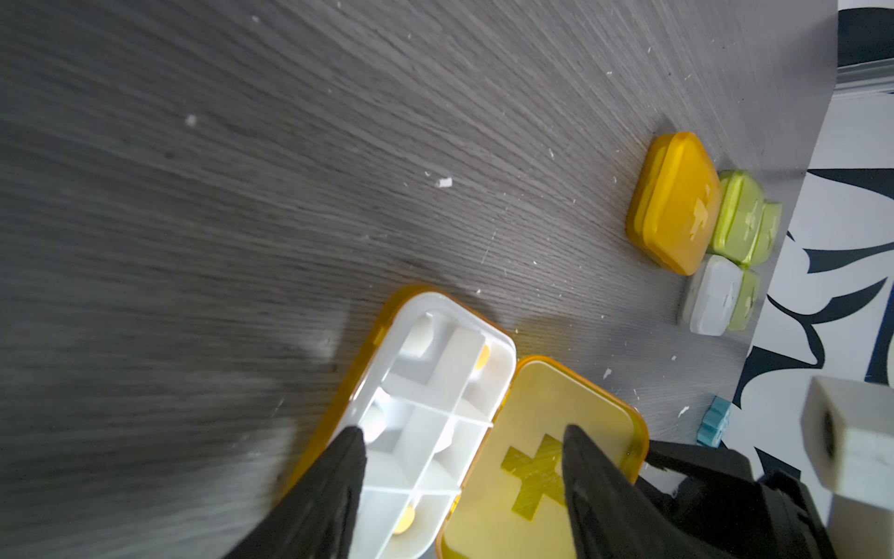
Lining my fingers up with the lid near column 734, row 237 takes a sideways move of ten inches to the right.
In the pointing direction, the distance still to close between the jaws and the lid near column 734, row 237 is eight inches.
